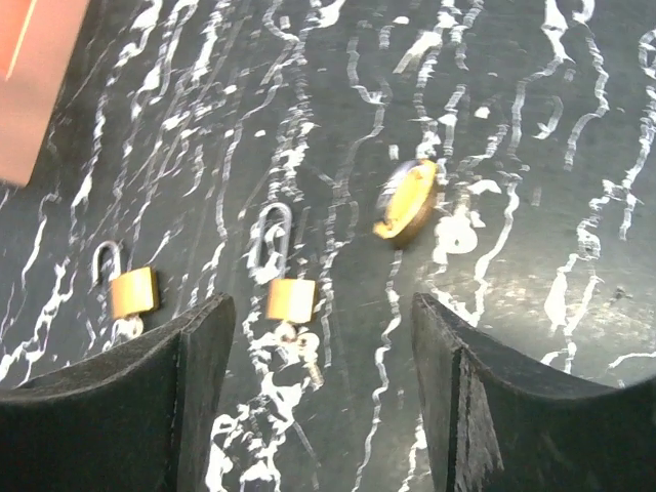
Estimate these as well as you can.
What depth does the camera see the point at x=429, y=204 at in cm? 26.2 cm
What depth does the camera see the point at x=554, y=131 at in cm? 25.6 cm
What depth does the camera see the point at x=581, y=233 at in cm? 24.2 cm
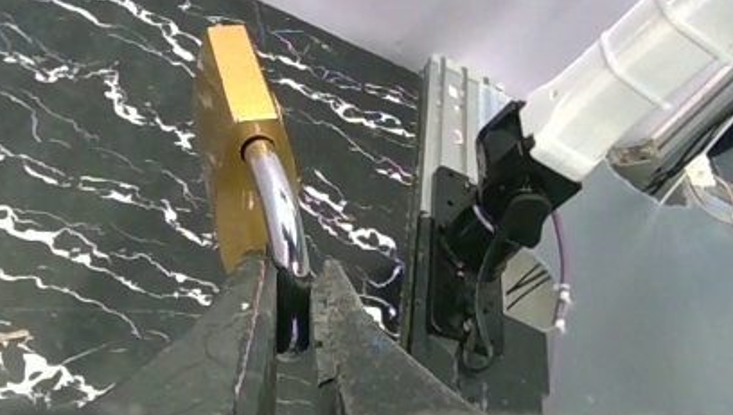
What depth does the camera see the point at x=561, y=363 at in cm? 68.6 cm
What depth does the camera see the point at x=218, y=85 at in cm? 16.2 cm
What depth does the camera see the point at x=193, y=15 at in cm? 75.4 cm
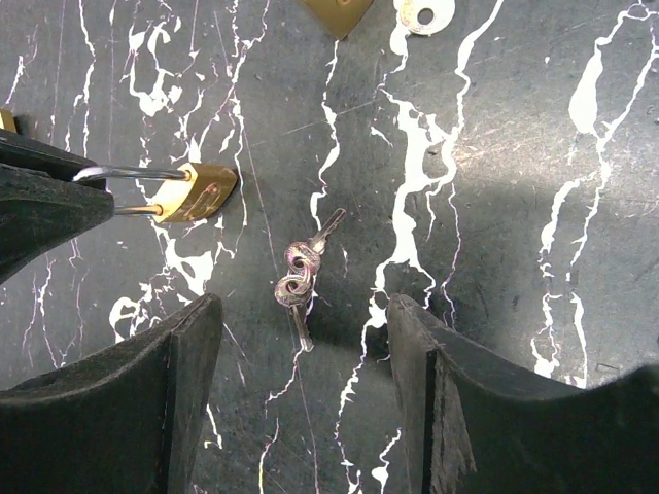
What depth does the camera see the point at x=469, y=113 at in cm? 16.5 cm
What depth does the camera see the point at x=457, y=73 at in cm? 16.5 cm
What depth does the camera see the point at x=390, y=232 at in cm? 17.9 cm
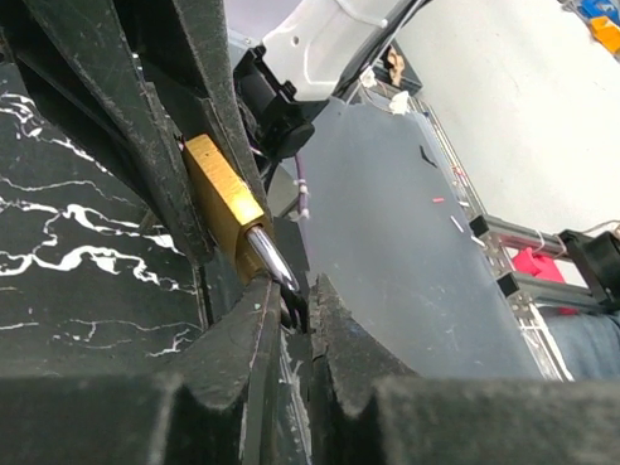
What depth does the camera see the point at x=57, y=316 at in cm? 38.4 cm
What depth does the camera see the point at x=320, y=156 at in cm? 72.4 cm
What depth does the camera see the point at x=531, y=107 at in cm? 255.8 cm
